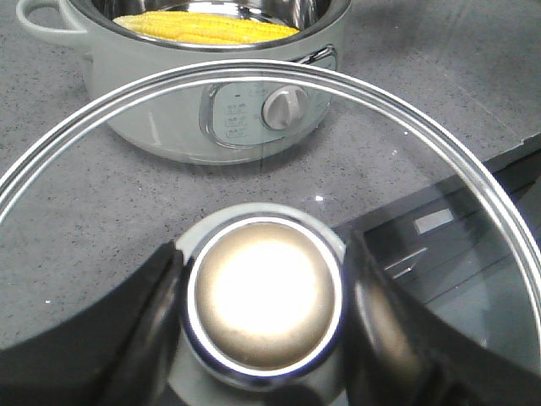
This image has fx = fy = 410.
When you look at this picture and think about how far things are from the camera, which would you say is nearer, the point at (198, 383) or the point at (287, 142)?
point at (198, 383)
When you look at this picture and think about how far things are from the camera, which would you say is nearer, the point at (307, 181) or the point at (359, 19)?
point at (307, 181)
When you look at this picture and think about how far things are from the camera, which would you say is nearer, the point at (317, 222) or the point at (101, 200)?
point at (317, 222)
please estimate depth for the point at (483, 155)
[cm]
42.7
